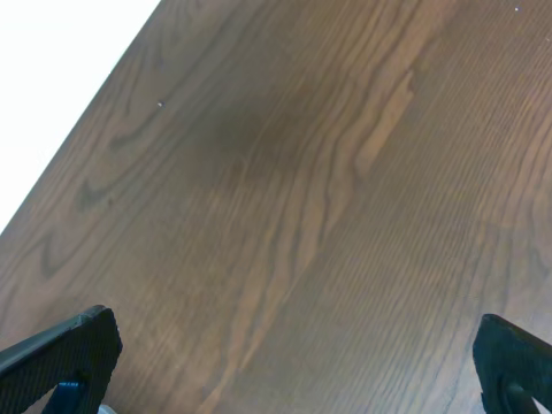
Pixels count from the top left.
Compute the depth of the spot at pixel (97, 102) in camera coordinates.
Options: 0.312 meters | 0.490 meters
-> 0.490 meters
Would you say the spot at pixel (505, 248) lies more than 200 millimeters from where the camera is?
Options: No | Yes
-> Yes
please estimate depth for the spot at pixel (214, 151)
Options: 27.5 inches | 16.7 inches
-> 16.7 inches
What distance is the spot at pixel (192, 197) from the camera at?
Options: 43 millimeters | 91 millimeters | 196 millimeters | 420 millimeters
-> 420 millimeters
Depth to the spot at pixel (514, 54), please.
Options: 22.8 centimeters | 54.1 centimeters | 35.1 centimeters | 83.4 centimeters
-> 35.1 centimeters
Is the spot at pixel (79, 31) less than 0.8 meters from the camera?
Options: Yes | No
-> Yes
